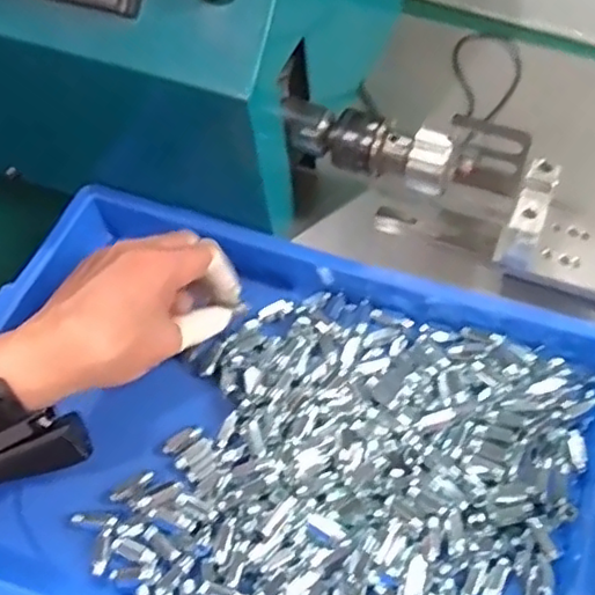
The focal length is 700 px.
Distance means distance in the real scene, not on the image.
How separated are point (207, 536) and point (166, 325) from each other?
13.3cm

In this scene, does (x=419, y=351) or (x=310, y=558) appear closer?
(x=310, y=558)

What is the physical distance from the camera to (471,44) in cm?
63.8

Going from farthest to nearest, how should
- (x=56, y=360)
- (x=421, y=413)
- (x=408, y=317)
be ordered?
(x=408, y=317), (x=421, y=413), (x=56, y=360)

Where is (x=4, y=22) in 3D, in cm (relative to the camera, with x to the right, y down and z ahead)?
(-17.9, -16.8, 47.3)

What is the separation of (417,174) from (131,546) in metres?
0.300

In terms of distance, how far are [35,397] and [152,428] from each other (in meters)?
0.096

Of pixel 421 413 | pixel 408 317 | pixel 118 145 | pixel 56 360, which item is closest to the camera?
pixel 56 360

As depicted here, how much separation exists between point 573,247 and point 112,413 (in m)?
0.340

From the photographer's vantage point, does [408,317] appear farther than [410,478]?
Yes

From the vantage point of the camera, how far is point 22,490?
47.2 cm

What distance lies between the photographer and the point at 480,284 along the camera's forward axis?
51.0cm

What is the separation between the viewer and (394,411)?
0.460 metres

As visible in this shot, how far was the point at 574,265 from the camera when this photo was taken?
0.465 meters

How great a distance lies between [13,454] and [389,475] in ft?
0.750

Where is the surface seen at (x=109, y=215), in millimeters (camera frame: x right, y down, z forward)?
(-141, -60, 561)

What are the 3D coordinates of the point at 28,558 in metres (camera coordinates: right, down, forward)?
(-0.167, 0.164, 0.444)

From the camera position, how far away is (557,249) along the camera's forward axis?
47.3 centimetres

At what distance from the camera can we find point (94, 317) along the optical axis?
1.380ft

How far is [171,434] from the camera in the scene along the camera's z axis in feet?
1.573

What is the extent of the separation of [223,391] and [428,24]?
1.333ft

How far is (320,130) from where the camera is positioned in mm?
489
